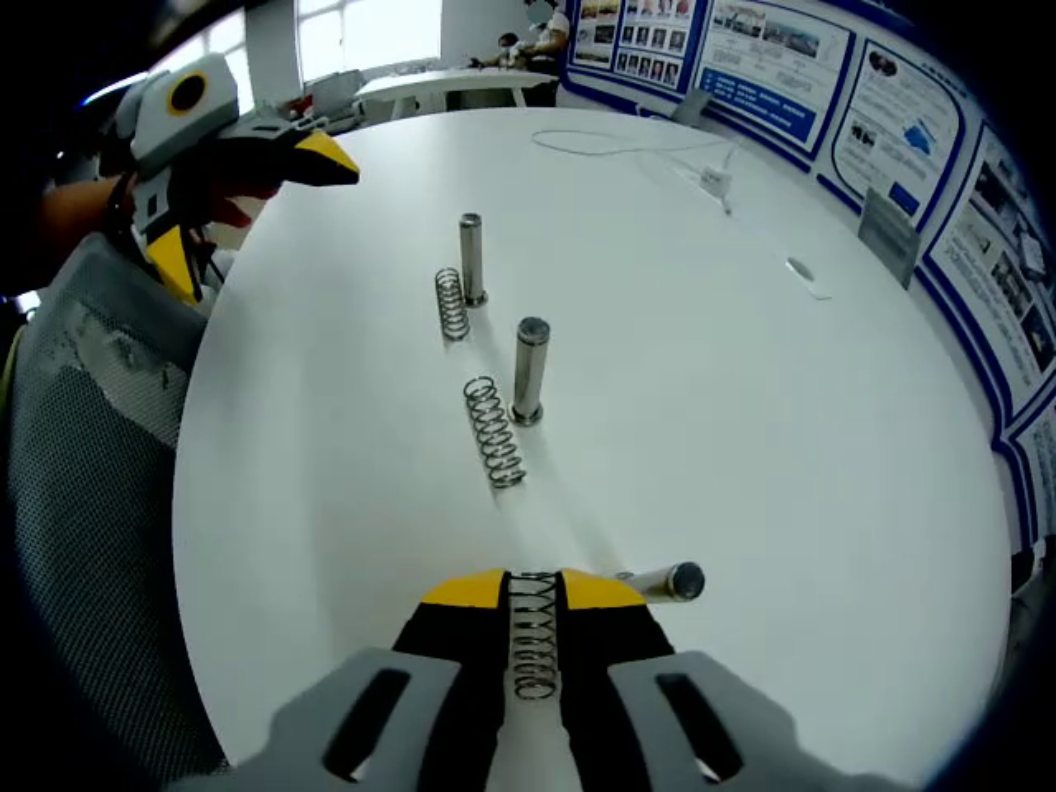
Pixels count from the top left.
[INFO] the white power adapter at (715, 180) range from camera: 338mm
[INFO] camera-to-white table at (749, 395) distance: 186mm
